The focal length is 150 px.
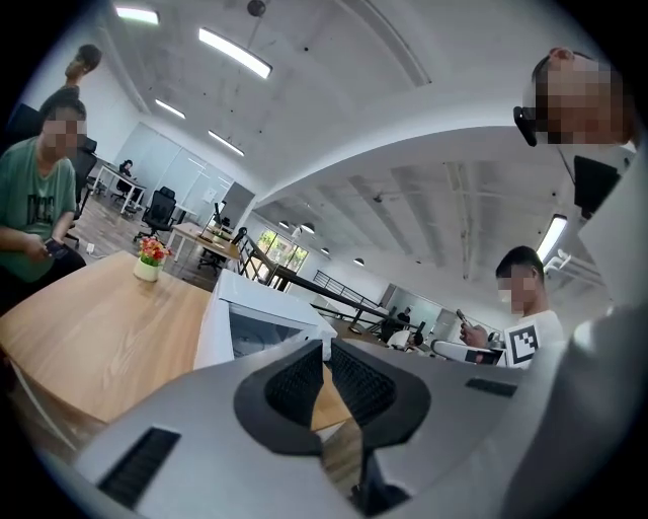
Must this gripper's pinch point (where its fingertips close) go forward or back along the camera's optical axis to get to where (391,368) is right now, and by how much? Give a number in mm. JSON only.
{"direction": "back", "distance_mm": 49}

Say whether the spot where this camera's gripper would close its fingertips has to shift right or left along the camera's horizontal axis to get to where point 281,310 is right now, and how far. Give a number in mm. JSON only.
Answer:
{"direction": "left", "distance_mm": 161}

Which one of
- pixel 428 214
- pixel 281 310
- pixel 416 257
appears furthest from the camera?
pixel 416 257

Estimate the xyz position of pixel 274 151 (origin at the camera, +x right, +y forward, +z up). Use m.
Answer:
(-1.364, 3.463, 2.953)

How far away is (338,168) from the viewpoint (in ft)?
4.59

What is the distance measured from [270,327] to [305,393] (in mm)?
653

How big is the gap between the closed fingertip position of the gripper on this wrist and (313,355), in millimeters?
27

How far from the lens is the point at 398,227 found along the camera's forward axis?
4118mm

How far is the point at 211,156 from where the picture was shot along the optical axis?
330.1 cm

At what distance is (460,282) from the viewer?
4.37 m

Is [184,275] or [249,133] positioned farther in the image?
[249,133]

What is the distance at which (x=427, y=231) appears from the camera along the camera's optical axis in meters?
3.50

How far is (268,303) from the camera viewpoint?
1.644ft

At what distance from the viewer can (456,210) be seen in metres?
2.35

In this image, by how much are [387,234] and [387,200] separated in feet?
5.38

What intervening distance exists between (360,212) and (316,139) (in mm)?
2374

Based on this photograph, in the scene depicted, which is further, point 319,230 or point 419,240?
point 319,230

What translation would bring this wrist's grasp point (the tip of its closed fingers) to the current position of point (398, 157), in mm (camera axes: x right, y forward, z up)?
(506, 791, 792)

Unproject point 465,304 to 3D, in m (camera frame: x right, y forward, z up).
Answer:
(4.853, 4.130, -1.496)

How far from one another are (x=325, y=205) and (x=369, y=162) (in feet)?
12.95

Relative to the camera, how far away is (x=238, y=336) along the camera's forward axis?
53.2 centimetres

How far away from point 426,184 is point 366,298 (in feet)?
14.26

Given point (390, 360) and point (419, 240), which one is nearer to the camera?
point (390, 360)

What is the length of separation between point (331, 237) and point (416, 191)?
4.11 meters

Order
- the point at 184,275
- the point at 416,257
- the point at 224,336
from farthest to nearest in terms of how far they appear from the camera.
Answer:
1. the point at 416,257
2. the point at 184,275
3. the point at 224,336

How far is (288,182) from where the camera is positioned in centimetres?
263.8

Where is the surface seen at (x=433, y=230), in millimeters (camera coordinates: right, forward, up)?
(2707, 3334, 781)
